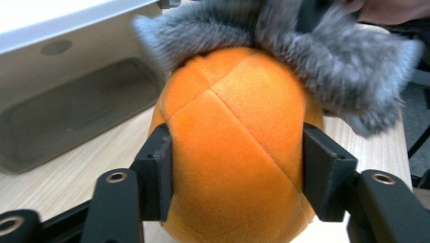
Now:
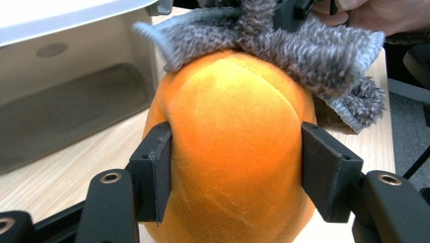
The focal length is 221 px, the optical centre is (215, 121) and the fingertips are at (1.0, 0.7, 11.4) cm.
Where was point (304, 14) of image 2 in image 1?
[328, 2]
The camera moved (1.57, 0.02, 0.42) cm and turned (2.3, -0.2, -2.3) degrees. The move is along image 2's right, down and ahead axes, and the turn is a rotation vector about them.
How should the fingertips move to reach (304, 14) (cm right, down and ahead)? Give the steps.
Match in image 1: (328, 2)
Lens distortion: small
With the camera's turn undone = (328, 2) rotated by (-2.3, 0.2, 2.3) degrees = (331, 18)
Disparity in x = 331 - 304 = 27 px
Pixels from centre = 331 - 215 = 116 px
Depth = (focal length · move right - pixels from centre · move ahead) / disparity = (221 · 1.57 - 116 · 0.42) / 27 = (346.97 - 48.72) / 27 = 298.25 / 27 = 11.0 cm
Right of the camera = (x - centre x) · depth / focal length = (304 - 215) · 11.0 / 221 = 4.4 cm
Down from the camera = (y - centre y) · depth / focal length = (14 - 121) · 11.0 / 221 = -5.3 cm
Offset = (right, down, depth) - fingertips = (4.4, -5.3, 11.0) - (1.0, 0.7, 11.4) = (3.4, -6.0, -0.4) cm
Between the fingers? no
